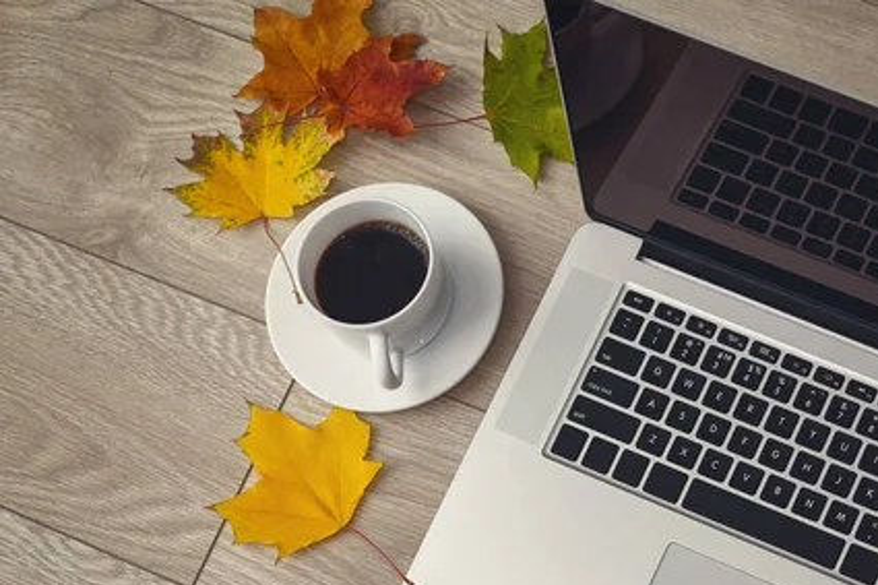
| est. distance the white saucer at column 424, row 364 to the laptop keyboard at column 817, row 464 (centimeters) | 23.1 |
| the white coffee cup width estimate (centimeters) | 7.5 |
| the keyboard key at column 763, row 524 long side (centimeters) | 9.0 |
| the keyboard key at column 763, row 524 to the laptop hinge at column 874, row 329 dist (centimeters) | 12.4 |
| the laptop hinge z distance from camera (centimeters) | 108.9 |
